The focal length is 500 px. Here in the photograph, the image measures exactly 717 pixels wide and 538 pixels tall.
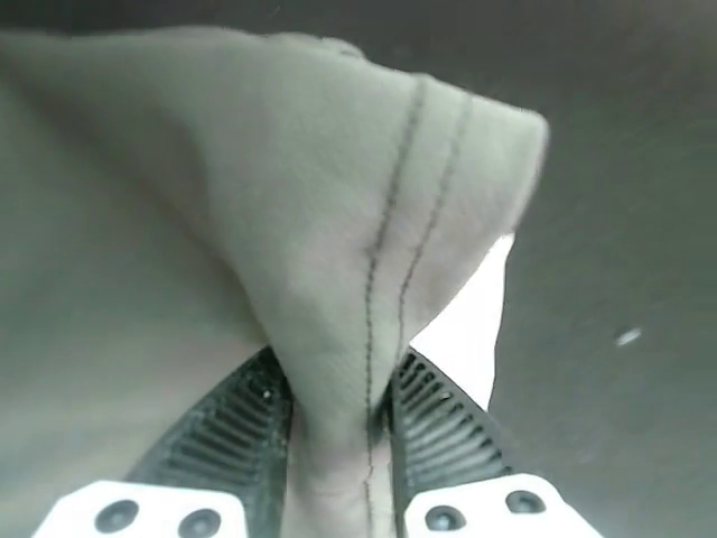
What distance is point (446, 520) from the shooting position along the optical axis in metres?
0.09

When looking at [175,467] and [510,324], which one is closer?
[175,467]

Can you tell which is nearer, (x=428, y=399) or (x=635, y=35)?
(x=428, y=399)

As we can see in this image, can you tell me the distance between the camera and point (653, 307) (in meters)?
0.27

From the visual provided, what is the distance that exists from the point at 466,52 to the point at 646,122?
111 millimetres

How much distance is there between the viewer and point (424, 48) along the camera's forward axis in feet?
0.77

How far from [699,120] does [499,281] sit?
16.1cm

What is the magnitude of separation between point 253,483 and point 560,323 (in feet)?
0.62

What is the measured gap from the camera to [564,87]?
259mm

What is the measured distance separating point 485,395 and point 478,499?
16.7cm

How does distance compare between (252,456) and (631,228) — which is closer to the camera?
(252,456)

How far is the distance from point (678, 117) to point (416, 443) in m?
0.27

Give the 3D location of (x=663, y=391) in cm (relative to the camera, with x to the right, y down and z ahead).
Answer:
(15.4, 6.5, 26.8)

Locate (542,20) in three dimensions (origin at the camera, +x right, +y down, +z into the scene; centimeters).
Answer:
(8.6, -12.6, 25.8)

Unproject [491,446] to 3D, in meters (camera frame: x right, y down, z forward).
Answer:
(0.026, 0.038, 0.110)

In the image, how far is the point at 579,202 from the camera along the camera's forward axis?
25.8 centimetres

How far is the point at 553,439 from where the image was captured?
0.24 metres

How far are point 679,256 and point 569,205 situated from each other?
0.07 m

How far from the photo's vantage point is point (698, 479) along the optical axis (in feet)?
0.89

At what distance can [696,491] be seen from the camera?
0.889 ft

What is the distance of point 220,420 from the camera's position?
0.380ft
